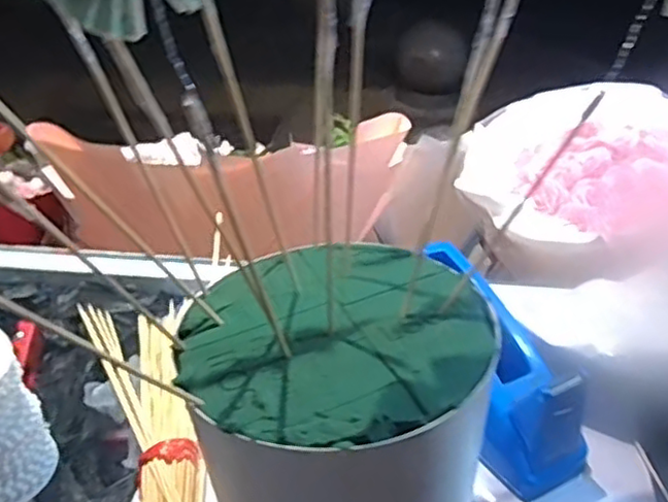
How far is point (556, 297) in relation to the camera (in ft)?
2.265

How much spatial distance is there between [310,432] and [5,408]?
0.893 ft

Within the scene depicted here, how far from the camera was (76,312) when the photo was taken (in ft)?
2.248

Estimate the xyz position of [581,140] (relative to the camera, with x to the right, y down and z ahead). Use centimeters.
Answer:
(39.9, -17.6, 102.8)

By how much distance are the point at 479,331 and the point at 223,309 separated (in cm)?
14.4

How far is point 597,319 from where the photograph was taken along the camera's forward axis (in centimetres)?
69.0

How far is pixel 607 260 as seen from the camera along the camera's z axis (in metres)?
0.803

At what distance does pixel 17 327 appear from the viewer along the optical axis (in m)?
0.719

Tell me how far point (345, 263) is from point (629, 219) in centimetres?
60.9

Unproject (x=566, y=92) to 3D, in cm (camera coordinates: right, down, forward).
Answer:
(41.4, -27.9, 114.8)

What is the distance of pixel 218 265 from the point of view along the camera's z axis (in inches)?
28.90

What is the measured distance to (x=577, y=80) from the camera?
1.155 m

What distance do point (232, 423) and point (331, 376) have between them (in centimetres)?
5.3

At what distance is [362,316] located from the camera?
370mm

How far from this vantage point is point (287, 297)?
393 millimetres

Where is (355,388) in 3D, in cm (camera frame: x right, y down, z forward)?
(1.2, 6.9, 32.7)
